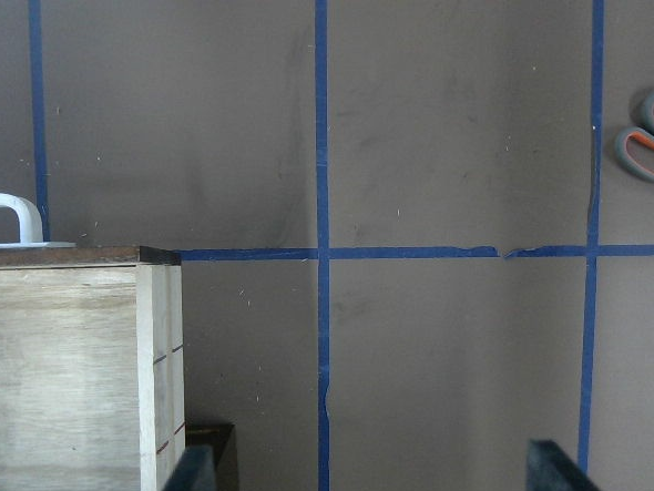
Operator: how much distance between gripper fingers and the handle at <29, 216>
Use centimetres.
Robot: 25.3
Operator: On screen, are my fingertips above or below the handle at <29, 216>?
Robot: below
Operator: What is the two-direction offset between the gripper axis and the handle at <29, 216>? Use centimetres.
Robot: 19.1 to the left, 7.3 up
